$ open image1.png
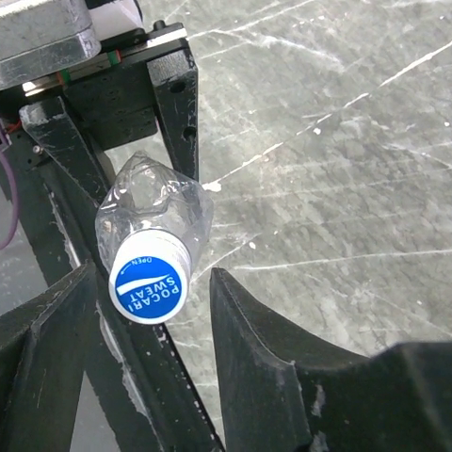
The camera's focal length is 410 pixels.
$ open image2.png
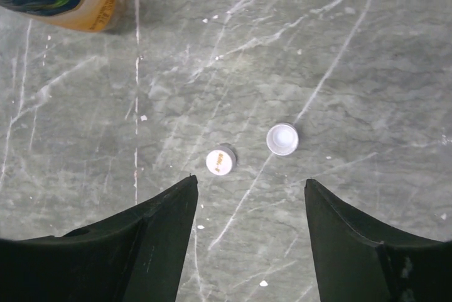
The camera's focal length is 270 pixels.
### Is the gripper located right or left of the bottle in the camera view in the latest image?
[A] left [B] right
B

